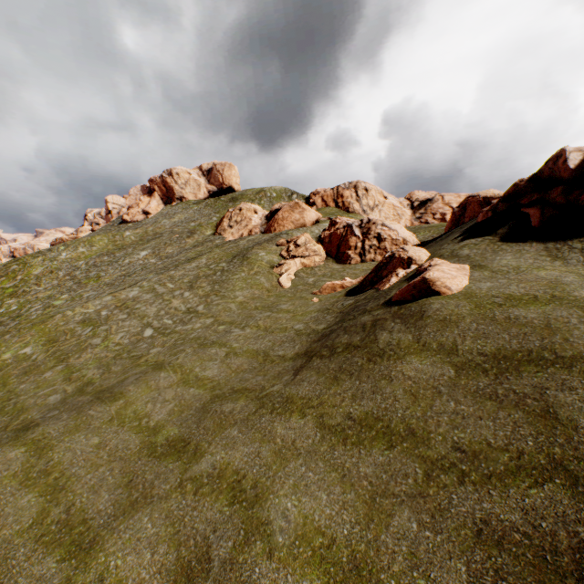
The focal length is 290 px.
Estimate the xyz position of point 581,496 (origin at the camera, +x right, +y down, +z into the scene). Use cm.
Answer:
(538, 381, 543)

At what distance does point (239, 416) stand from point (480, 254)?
14.8 metres

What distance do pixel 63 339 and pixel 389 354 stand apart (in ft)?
86.4

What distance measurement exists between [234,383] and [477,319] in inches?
414

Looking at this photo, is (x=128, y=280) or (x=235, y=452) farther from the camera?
(x=128, y=280)

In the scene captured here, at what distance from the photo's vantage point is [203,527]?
7305 mm

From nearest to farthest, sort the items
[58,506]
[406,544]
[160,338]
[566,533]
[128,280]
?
[566,533] → [406,544] → [58,506] → [160,338] → [128,280]

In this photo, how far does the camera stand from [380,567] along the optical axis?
18.7ft

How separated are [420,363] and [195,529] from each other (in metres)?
8.12

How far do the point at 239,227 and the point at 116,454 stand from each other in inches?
1862

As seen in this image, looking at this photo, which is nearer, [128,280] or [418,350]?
[418,350]

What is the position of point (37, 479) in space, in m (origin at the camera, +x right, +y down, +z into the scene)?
(-8.76, 6.47, 10.07)

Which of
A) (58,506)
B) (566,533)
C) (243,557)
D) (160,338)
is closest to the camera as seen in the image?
(566,533)

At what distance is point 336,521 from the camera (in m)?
6.68

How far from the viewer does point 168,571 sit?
6.62m

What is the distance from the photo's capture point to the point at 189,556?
6.81m

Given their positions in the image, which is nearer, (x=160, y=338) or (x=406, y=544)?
(x=406, y=544)

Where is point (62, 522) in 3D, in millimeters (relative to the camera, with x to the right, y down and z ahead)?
(-6607, 6633, 8406)

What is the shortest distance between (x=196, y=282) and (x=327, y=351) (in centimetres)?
2286

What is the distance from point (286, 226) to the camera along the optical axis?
46.2 m

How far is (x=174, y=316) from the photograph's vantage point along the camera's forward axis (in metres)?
26.2

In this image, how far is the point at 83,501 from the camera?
29.3 feet

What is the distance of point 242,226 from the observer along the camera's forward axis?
53.8 m
